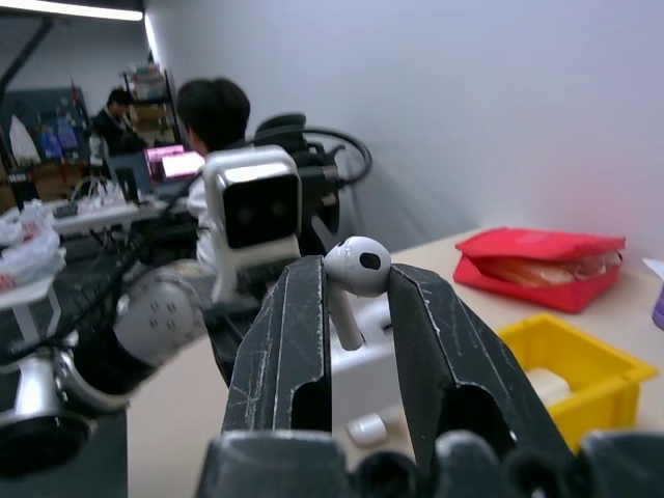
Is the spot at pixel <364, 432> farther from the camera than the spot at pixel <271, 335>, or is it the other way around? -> the spot at pixel <364, 432>
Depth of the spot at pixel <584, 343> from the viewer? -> around 39.5 centimeters
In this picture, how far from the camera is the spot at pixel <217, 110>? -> around 110.3 centimeters
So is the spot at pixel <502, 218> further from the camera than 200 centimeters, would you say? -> no
